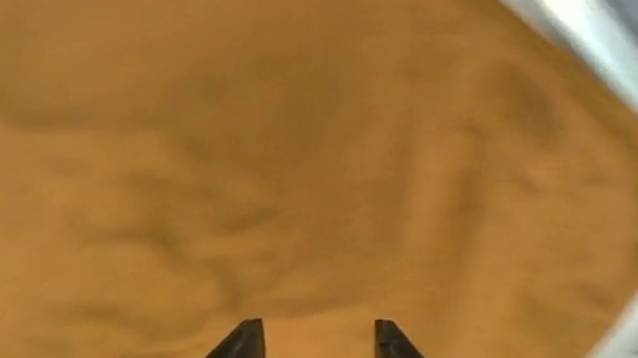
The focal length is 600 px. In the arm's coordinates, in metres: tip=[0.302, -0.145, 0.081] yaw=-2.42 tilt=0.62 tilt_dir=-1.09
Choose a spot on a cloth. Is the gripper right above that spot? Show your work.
Cloth: at (156, 115)
Going straight down, the gripper lands at: (292, 259)
Error right in the image ≈ -0.043 m
Error up in the image ≈ 0.051 m
Image right, in the arm's axes = (cos(yaw), sin(yaw)) = (cos(-2.42), sin(-2.42)) = (-0.751, -0.661)
Image up, in the arm's axes = (-sin(yaw), cos(yaw)) = (0.661, -0.751)
Move = error right * image right + error up * image up = -0.043 * (-0.751, -0.661) + 0.051 * (0.661, -0.751) = (0.066, -0.010) m
Target = tip + move = (0.302, -0.145) + (0.066, -0.010) = (0.368, -0.155) m
Distance to move = sqrt(0.066^2 + (-0.010)^2) = 0.067 m
Lined up (within 0.02 m)? 0.067 >= 0.02, so no
